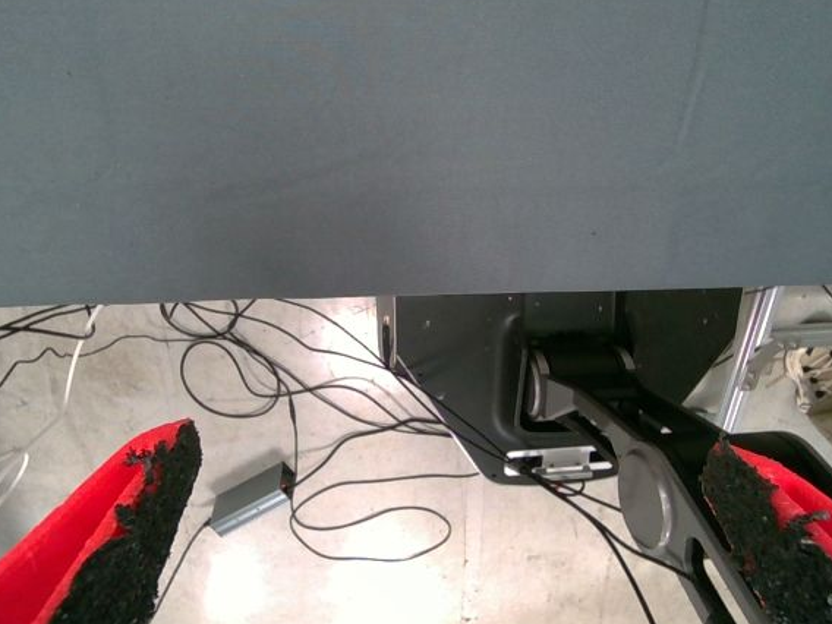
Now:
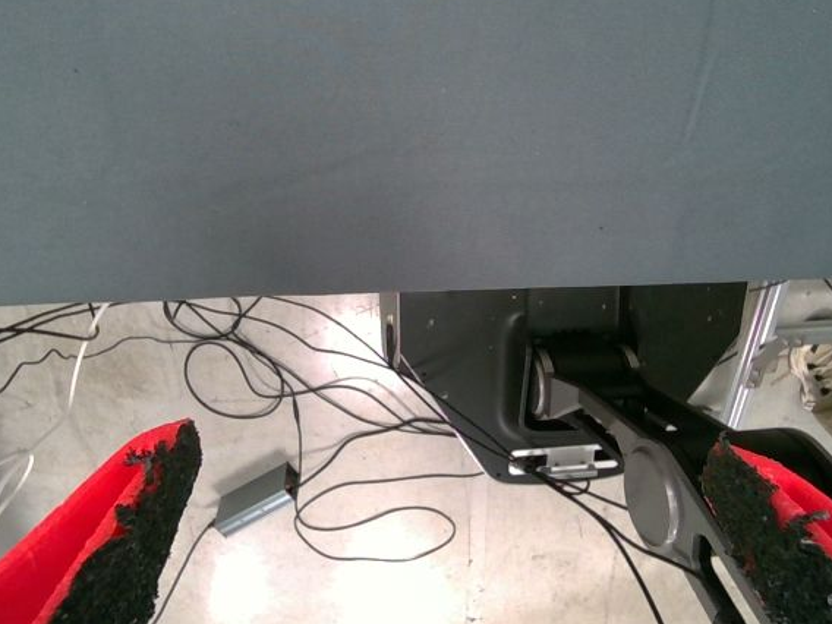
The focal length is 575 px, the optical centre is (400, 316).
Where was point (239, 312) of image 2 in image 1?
[236, 312]
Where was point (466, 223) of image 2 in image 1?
[459, 228]
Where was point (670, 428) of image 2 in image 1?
[664, 430]
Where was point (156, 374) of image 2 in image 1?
[152, 373]
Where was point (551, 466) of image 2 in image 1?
[546, 467]
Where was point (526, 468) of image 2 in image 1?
[521, 469]
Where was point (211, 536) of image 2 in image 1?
[206, 535]
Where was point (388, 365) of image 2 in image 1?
[384, 365]
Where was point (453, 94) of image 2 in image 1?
[446, 99]
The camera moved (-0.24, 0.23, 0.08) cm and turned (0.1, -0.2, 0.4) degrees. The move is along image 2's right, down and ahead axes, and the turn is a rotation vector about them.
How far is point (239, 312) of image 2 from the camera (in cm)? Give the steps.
In image 1: (236, 312)
Lens distortion: small
Corrected for the turn = (236, 312) rotated by (-0.1, 0.2, -0.4) degrees = (238, 314)
Parallax in y = 314 - 312 = 2 px, too small to triangulate
Depth by eye ≈ 129.6 cm
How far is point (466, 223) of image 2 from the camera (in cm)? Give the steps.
In image 1: (459, 228)
Lens distortion: small
Corrected for the turn = (459, 228) rotated by (-0.1, 0.2, -0.4) degrees = (460, 229)
Parallax in x = 460 - 466 = -6 px, too small to triangulate
Depth by eye ≈ 27.8 cm
